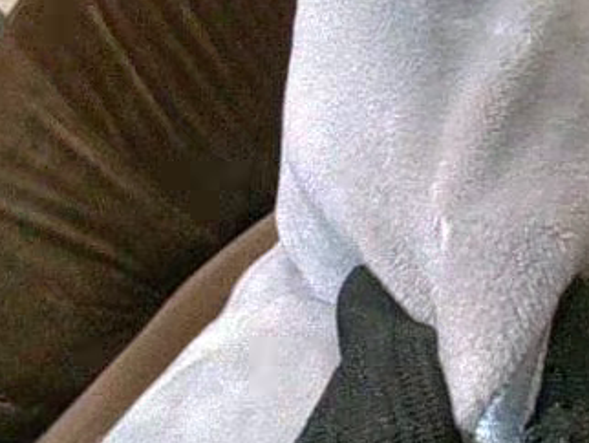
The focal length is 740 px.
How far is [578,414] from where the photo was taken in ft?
0.203

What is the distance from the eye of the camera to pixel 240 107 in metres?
0.780

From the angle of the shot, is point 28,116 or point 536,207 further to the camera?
point 28,116

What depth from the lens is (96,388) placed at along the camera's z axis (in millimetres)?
778

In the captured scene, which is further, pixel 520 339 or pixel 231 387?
pixel 231 387

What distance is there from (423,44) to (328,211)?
0.025 meters

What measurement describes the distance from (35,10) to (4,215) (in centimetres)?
23.9

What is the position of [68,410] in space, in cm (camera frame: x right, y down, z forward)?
(-22.9, 19.5, 79.3)

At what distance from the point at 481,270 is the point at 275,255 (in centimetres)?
6.0

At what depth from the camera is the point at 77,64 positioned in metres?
0.857

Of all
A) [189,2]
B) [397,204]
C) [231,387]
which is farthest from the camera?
[189,2]

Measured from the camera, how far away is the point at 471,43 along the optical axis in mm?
95

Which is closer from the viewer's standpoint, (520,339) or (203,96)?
(520,339)

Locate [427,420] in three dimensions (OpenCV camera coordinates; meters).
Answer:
(0.012, 0.018, 0.064)

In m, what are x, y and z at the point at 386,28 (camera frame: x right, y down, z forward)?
(0.012, -0.026, 0.098)

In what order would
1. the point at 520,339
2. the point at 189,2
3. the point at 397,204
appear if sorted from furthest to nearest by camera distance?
the point at 189,2 → the point at 397,204 → the point at 520,339

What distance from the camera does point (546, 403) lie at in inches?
2.54

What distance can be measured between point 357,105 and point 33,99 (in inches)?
32.99

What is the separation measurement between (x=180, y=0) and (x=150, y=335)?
0.341 m

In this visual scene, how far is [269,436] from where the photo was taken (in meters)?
0.112

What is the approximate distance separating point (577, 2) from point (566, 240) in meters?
0.043

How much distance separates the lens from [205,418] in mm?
122

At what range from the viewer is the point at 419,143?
0.091 m
